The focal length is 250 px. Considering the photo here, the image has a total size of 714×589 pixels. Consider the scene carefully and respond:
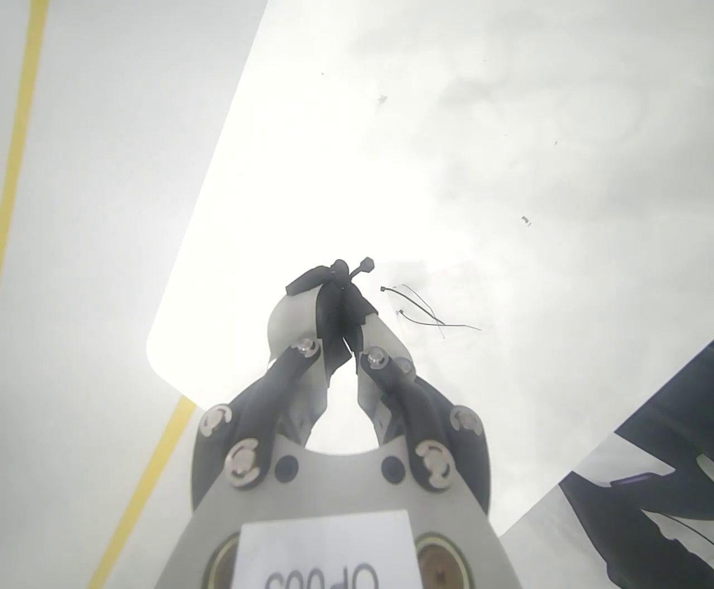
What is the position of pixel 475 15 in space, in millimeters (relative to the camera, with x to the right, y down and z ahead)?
(134, -282, 253)

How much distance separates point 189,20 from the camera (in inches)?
16.59

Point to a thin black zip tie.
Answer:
(364, 263)

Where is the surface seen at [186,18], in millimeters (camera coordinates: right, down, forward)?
(-267, -466, 423)

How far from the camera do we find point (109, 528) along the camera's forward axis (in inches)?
63.30

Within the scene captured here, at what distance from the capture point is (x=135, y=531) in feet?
5.06

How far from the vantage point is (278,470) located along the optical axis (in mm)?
60

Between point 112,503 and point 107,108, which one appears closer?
point 107,108

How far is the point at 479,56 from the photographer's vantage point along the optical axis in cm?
25.7

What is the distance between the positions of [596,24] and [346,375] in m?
0.45

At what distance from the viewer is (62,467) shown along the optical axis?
61.61 inches

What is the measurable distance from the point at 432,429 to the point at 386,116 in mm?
327

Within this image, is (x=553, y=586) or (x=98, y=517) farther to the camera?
(x=98, y=517)

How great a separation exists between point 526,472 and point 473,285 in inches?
9.52

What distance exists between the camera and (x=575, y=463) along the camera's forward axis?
0.955 feet

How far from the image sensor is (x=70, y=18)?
1.591 feet

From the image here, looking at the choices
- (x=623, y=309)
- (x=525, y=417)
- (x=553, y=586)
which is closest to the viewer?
(x=623, y=309)

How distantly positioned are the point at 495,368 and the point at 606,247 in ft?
0.55
